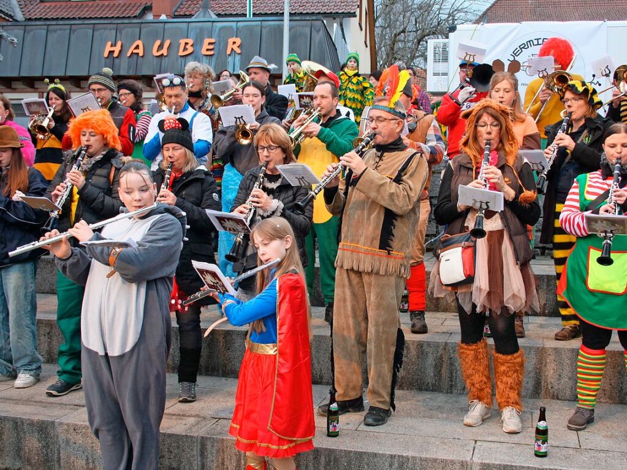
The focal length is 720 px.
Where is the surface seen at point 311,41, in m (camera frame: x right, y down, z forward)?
(-0.04, -4.63, 17.11)

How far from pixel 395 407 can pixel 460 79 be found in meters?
3.43

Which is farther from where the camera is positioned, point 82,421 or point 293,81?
point 293,81

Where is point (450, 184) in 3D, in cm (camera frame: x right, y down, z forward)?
(90, -33, 472)

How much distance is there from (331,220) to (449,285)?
1.54 m

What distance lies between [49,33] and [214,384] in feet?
49.8

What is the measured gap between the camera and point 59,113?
23.8ft

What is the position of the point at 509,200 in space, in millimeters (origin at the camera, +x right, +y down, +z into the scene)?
(1217, -213, 4445)

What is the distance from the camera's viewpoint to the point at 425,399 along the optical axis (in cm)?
505

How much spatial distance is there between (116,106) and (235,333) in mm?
2909

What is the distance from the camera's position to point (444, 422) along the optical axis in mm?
4586

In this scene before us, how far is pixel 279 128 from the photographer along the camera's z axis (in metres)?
5.20

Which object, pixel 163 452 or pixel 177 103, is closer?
pixel 163 452

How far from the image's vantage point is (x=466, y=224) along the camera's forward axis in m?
4.61

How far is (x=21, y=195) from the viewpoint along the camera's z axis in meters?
5.15

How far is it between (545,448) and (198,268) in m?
2.15

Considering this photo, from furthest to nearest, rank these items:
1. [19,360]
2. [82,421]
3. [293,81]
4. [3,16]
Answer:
1. [3,16]
2. [293,81]
3. [19,360]
4. [82,421]

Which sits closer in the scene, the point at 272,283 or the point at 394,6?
the point at 272,283

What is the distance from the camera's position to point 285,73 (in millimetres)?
14305

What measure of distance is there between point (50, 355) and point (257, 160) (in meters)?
2.49

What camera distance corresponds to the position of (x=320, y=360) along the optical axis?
543 cm

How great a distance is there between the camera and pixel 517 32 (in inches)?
465

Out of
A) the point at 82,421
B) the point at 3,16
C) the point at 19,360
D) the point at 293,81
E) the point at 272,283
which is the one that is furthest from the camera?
the point at 3,16
